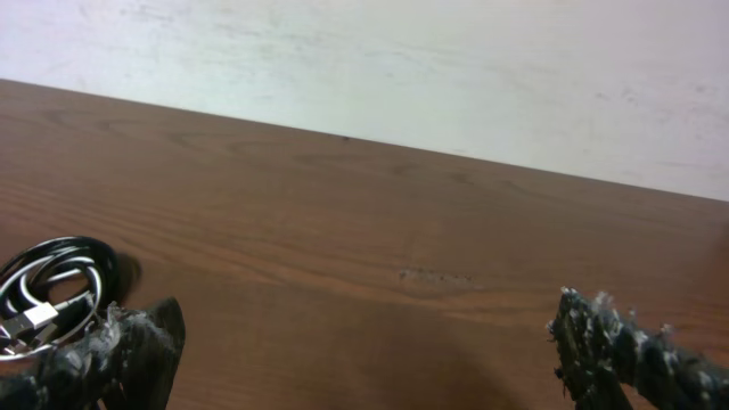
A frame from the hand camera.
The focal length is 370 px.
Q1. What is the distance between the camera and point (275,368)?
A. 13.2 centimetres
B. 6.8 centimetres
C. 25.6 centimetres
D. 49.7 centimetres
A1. C.

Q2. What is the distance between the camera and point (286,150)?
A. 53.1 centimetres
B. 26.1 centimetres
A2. A.

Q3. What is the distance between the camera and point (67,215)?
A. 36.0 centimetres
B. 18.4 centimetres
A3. A.

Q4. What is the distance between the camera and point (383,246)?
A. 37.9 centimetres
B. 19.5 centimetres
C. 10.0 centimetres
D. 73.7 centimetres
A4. A.

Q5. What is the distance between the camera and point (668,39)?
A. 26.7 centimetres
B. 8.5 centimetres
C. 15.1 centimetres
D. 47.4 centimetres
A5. D.

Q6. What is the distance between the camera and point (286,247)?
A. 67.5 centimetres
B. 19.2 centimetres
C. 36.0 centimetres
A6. C.

